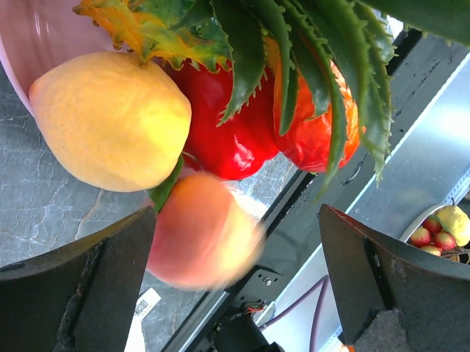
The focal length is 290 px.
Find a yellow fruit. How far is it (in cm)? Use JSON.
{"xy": [113, 116], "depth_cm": 13.1}
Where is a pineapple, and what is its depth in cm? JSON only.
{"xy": [209, 32], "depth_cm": 10.2}
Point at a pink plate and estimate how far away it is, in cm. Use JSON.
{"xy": [42, 34], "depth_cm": 15.7}
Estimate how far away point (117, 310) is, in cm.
10.4
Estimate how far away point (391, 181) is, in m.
0.478
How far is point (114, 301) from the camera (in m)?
0.101
